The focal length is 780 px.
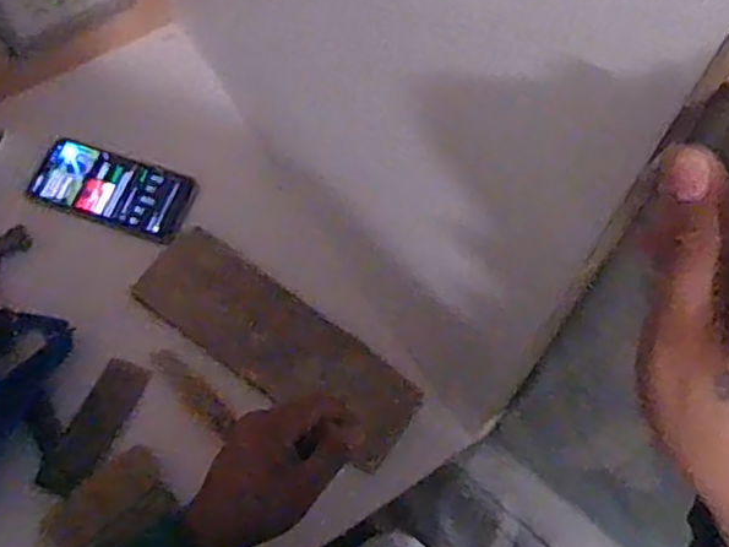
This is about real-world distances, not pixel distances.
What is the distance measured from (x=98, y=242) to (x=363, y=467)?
351 millimetres

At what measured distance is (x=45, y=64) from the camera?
828 mm

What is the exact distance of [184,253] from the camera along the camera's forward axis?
31.26 inches

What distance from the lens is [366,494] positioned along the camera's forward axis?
2.347ft

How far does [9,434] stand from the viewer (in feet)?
2.323

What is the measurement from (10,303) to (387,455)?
0.384 metres

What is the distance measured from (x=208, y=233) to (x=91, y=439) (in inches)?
8.99

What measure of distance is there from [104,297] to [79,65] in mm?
270

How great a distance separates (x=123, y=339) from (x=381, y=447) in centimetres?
26.9

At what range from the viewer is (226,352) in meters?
0.764

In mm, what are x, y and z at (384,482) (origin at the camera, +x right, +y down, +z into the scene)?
(18, 193, 718)

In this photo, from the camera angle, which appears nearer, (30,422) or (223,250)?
(30,422)

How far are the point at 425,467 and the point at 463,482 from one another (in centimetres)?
4.5

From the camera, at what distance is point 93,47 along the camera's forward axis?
855 mm

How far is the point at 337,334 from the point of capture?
2.535 feet

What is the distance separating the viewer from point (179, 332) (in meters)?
0.769

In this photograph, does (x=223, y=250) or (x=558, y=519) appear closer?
(x=558, y=519)

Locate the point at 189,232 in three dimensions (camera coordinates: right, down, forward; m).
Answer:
(-0.179, -0.042, 0.800)

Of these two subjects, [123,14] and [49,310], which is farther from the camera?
[123,14]

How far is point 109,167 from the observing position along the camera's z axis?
0.832m

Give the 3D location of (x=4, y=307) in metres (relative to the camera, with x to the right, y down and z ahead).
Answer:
(-0.340, 0.032, 0.744)
